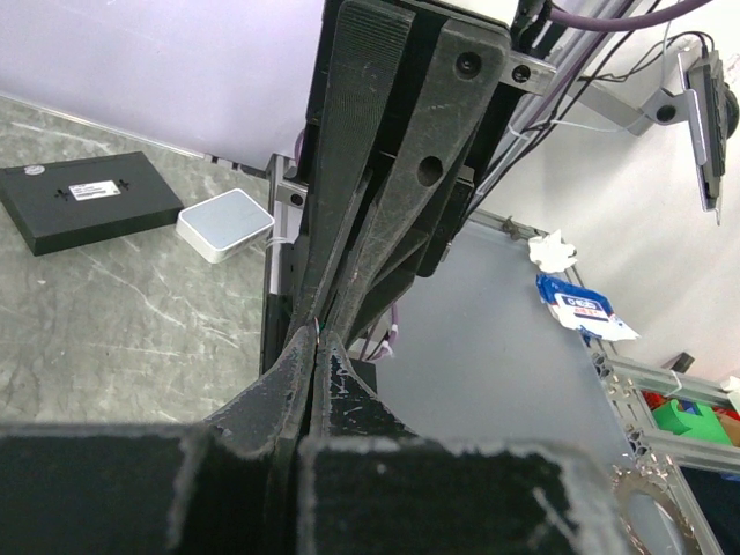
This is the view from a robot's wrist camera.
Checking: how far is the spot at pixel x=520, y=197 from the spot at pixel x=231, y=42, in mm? 666
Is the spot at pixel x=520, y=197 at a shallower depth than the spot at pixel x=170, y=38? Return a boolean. False
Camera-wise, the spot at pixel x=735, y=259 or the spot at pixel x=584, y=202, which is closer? spot at pixel x=584, y=202
